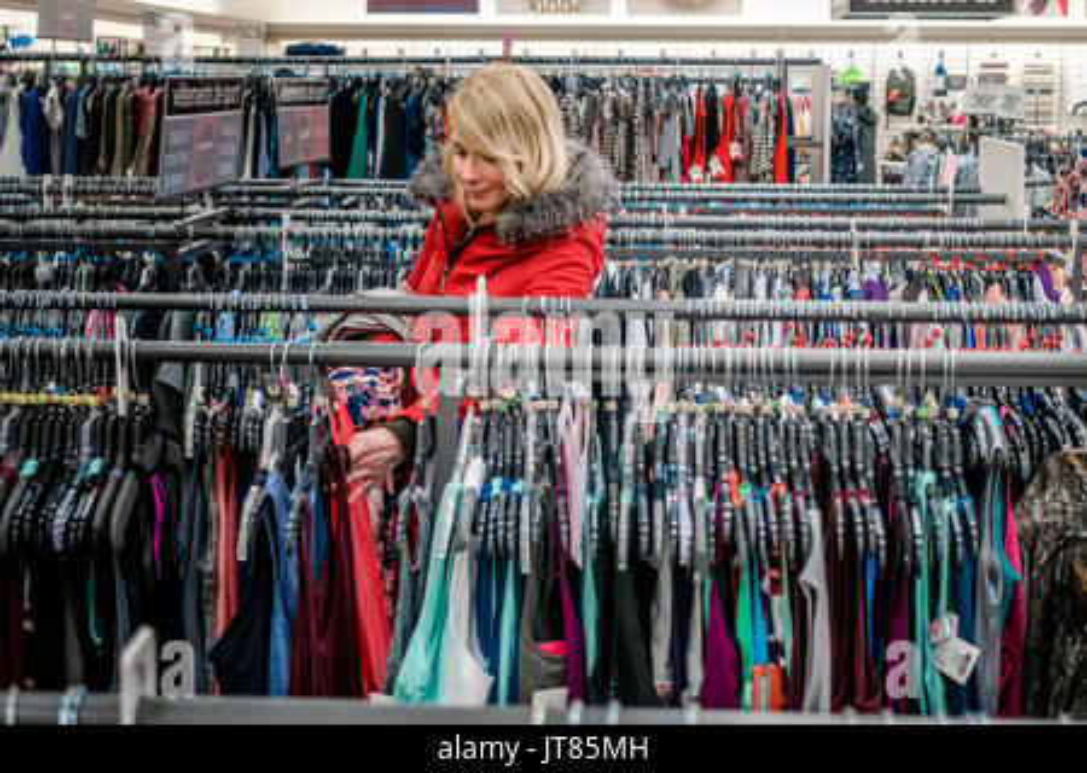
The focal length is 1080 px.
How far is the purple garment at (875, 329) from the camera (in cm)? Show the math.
Endpoints: (872, 278), (882, 346)
Physical size ≈ 19.1 cm
Size in the image = √((882 - 872)² + (346 - 278)²) = 69 px
Distance = focal length · physical size / size in the image = 1080 · 19.1 / 69 = 299.0 cm
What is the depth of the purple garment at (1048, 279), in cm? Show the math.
Endpoints: (1041, 260), (1057, 302)
Physical size ≈ 12.8 cm
Size in the image = √((1057 - 1041)² + (302 - 260)²) = 45 px
Distance = focal length · physical size / size in the image = 1080 · 12.8 / 45 = 307.2 cm
